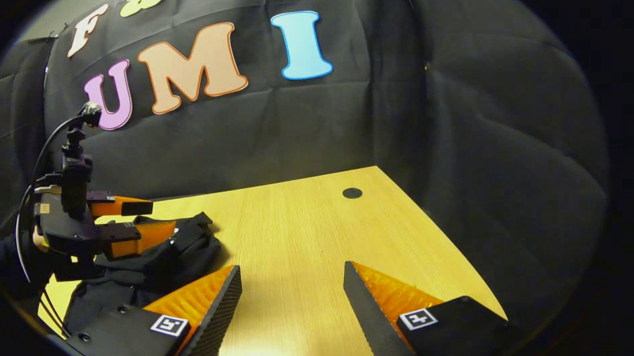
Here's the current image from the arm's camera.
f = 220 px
I need to know if the spot at (285, 233) is closer than 20 centimeters to the camera. Write 1 for yes and 0 for no.
0
distance from camera to the spot at (397, 60)? (Unit: cm)
65.6 centimeters.
Determine whether the spot at (171, 41) or the spot at (448, 278) is closer to the camera.
The spot at (448, 278).
What's the straight distance from the spot at (316, 56) over to the spot at (234, 354)? (Unit: cm)
83.2 centimeters.
